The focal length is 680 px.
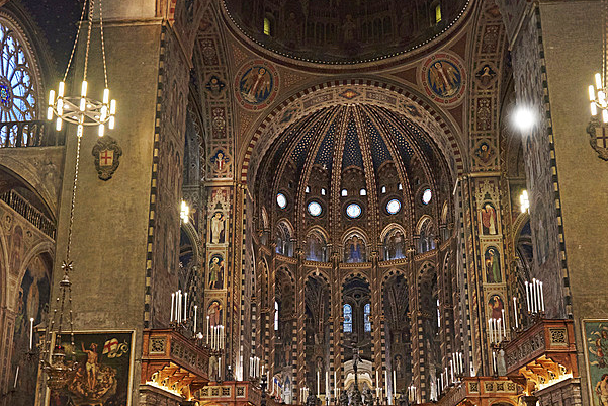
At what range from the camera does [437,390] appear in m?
30.7

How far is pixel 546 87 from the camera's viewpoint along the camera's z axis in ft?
47.3

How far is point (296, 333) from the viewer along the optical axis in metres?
32.9

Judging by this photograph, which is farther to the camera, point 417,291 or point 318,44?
point 417,291

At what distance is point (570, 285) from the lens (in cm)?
1275

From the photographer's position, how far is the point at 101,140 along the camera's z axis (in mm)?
15507

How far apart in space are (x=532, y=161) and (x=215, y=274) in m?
12.0

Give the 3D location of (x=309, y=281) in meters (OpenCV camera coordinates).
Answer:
(0.31, 4.45, 38.35)

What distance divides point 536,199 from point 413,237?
62.4 feet

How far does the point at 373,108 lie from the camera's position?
3197 centimetres

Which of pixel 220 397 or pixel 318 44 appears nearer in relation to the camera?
pixel 220 397

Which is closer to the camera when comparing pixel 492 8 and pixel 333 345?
pixel 492 8

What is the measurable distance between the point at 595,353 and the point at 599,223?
265 centimetres

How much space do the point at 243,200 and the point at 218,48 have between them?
17.5 ft

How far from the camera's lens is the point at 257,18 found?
2702cm

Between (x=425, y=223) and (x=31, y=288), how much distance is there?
18.0 meters

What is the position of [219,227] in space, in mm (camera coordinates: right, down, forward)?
(-2903, 868, 24174)

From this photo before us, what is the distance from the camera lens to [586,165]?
13.6 meters

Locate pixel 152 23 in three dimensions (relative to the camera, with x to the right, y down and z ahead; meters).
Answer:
(-3.45, -4.10, 16.60)

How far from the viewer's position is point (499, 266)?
22.4 meters

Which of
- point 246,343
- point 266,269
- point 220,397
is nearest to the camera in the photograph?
point 220,397

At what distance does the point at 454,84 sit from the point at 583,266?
13.1 metres

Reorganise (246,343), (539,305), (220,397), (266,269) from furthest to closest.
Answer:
(266,269)
(246,343)
(220,397)
(539,305)
